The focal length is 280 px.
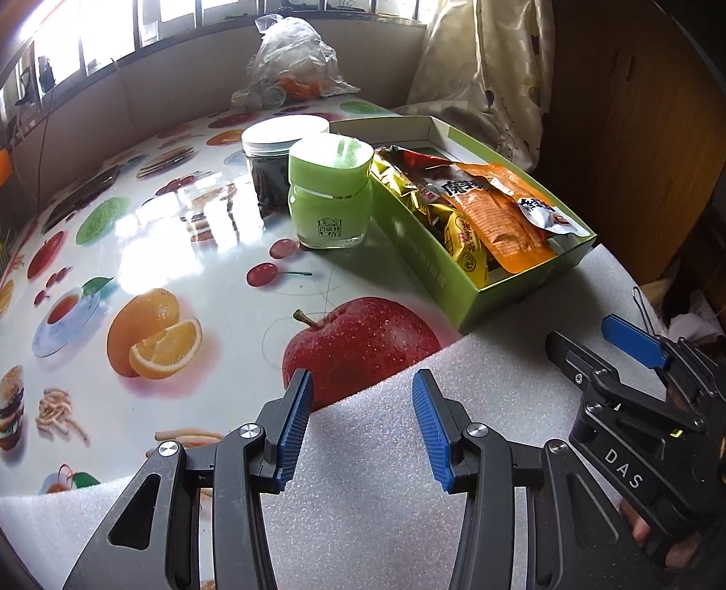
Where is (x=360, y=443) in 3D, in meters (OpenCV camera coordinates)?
(-0.001, 0.063, 0.108)

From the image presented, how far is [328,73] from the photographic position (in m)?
0.382

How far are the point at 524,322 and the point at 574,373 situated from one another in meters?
0.049

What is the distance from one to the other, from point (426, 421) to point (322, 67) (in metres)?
0.533

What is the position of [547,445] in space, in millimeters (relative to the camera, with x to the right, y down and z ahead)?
(56, 45, 62)

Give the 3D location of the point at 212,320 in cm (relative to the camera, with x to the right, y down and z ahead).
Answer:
(-8.7, 1.4, 14.7)

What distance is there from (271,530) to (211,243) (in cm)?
18.7

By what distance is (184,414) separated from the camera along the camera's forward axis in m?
0.113

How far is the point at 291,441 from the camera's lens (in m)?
0.076

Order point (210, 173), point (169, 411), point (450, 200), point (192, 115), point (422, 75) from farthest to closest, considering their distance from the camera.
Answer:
point (422, 75) > point (192, 115) > point (210, 173) > point (450, 200) > point (169, 411)

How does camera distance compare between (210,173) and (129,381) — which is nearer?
(129,381)

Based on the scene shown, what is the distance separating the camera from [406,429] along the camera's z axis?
0.370ft

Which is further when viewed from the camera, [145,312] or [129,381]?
[145,312]

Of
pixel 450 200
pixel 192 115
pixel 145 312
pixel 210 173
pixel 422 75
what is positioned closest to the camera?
pixel 145 312

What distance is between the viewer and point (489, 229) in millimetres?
168

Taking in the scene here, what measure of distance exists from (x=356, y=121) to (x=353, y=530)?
1.099ft

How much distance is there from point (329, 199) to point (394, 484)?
14.5cm

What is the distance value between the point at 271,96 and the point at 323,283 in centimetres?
46.2

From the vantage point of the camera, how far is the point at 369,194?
162 millimetres

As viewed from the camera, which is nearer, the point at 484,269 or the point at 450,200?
the point at 484,269

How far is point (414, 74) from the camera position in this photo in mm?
603

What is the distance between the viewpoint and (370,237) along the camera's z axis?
0.638 feet

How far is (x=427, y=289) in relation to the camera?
0.554 feet
